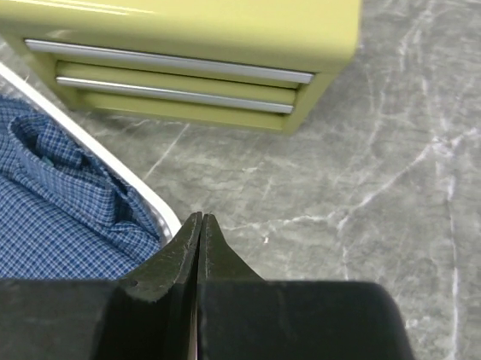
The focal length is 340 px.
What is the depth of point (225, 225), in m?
0.38
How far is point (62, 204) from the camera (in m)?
0.34
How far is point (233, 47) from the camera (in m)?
0.24
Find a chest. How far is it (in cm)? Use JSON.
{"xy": [174, 28], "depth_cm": 23.0}
